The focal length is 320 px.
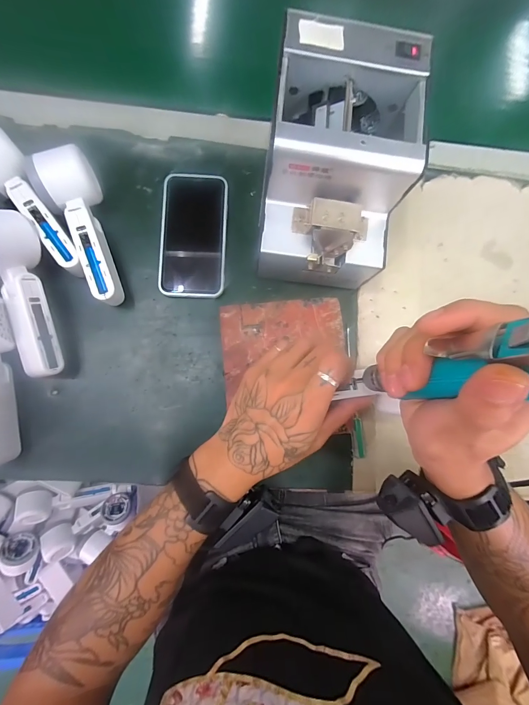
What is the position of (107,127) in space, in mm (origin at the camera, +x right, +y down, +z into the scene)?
(-181, -259, 371)

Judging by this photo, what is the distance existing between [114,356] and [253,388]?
0.177 m

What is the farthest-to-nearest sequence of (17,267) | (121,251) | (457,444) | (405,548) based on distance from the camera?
(405,548), (121,251), (17,267), (457,444)

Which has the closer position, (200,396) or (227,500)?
(227,500)

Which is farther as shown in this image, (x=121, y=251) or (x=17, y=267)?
(x=121, y=251)

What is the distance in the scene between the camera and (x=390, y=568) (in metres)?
1.032

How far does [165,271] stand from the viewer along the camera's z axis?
0.365 m

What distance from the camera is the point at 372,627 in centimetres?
32.8

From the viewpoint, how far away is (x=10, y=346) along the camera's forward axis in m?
0.326

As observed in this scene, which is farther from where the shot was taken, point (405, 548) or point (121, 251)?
point (405, 548)

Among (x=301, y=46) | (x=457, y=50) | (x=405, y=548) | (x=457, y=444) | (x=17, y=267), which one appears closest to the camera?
(x=457, y=444)

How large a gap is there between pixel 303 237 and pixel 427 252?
0.624 feet

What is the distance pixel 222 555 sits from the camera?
0.447 metres

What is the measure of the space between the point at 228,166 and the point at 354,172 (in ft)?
0.586

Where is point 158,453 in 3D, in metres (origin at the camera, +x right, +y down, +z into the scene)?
(-0.116, 0.110, 0.352)

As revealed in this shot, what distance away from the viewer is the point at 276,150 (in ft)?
0.817

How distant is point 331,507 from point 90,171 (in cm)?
55.0

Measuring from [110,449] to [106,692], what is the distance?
198mm

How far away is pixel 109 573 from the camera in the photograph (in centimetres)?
27.1

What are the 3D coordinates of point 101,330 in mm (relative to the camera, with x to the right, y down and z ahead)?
(-182, -24, 358)

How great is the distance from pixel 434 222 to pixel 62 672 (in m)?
0.575

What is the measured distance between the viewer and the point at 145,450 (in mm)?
351

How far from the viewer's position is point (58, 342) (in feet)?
1.098
